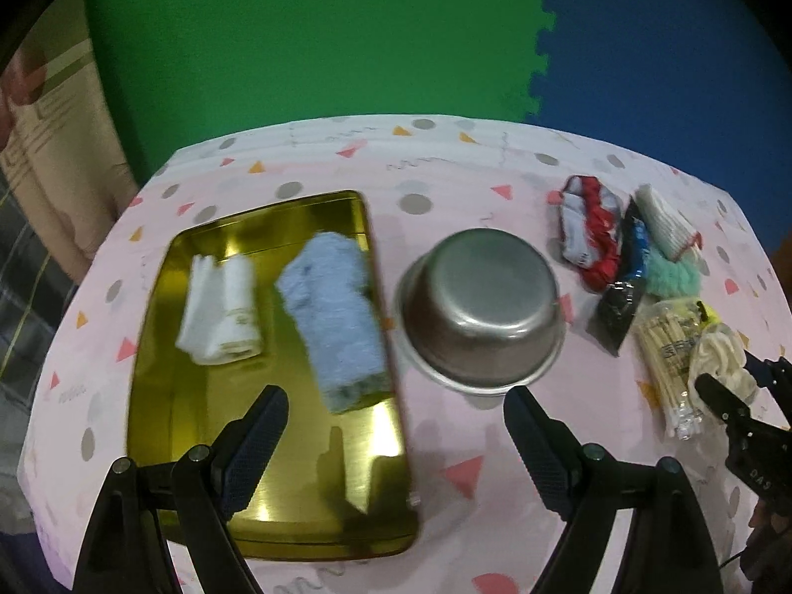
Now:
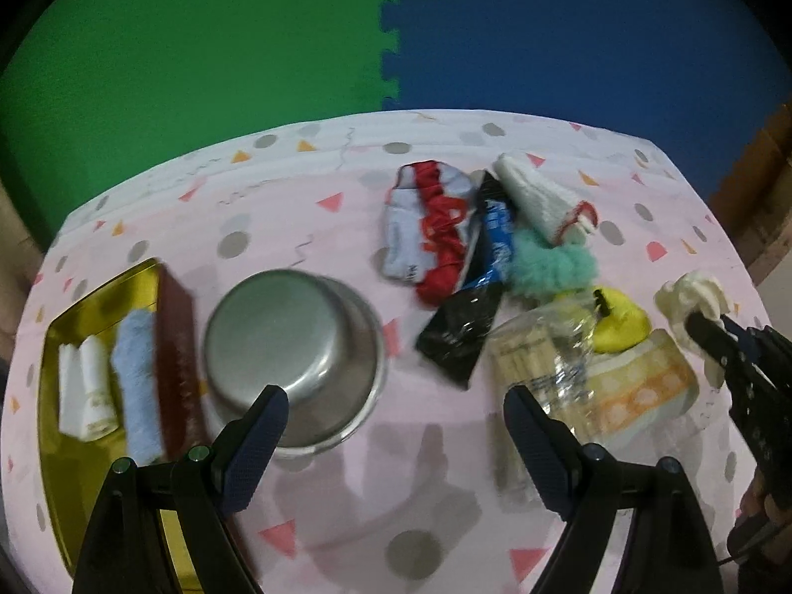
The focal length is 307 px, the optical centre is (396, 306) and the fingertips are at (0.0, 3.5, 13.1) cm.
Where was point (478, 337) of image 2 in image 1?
[631, 316]
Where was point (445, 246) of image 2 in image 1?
[607, 244]
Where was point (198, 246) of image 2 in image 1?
[373, 198]
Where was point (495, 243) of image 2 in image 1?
[643, 249]
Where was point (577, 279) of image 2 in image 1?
[692, 288]
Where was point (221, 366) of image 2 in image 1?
[449, 301]
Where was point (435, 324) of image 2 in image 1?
[606, 300]
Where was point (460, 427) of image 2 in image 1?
[618, 385]
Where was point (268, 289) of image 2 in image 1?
[494, 243]
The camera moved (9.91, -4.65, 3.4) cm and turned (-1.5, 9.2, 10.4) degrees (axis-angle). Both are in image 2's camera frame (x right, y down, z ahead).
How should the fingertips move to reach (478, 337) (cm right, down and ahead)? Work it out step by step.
In image 1: (631, 316)
Lens distortion: too large to triangulate
Depth by eye ~ 18.2 cm
Right of the camera ~ 5.0 cm
Down from the camera ~ 1.9 cm
Offset = (right, down, depth) - fingertips = (5.0, 1.9, 18.2) - (0.0, 3.5, 13.1) = (5.0, -1.6, 5.1) cm
Is that point where the fingertips would close? no
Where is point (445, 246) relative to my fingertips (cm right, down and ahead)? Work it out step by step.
In image 1: (607, 244)
Lens distortion: too large to triangulate
Depth by eye ~ 20.7 cm
Right of the camera = (x - centre x) * depth / focal length = (445 - 396) * 20.7 / 307 = 3.3 cm
Down from the camera = (y - centre y) * depth / focal length = (246 - 306) * 20.7 / 307 = -4.0 cm
Offset = (right, down, depth) - fingertips = (3.3, -4.0, 20.7) - (0.0, 3.5, 13.1) = (3.3, -7.5, 7.6) cm
Is that point where the fingertips would close? no
